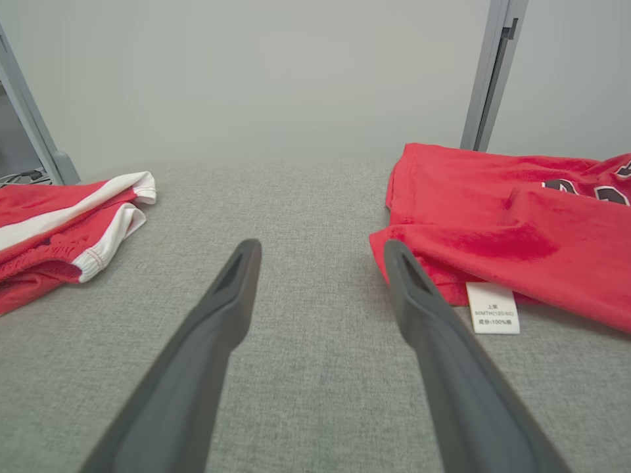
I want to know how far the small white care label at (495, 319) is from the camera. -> about 18.7 centimeters
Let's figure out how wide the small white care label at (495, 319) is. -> about 2.7 centimeters
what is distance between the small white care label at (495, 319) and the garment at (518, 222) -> about 7.2 centimeters
